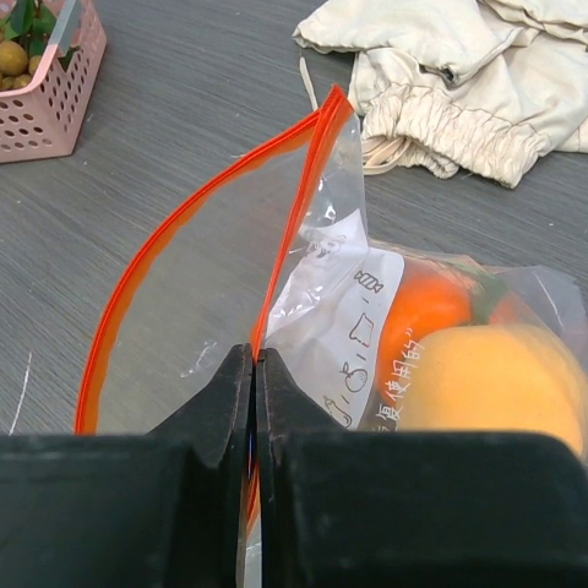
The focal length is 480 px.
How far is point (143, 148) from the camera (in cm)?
46.5
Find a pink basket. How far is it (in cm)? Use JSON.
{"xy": [34, 121], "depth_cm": 43.6}
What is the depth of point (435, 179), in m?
0.387
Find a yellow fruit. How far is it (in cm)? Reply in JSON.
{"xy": [10, 55], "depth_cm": 42.0}
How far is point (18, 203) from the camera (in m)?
0.456
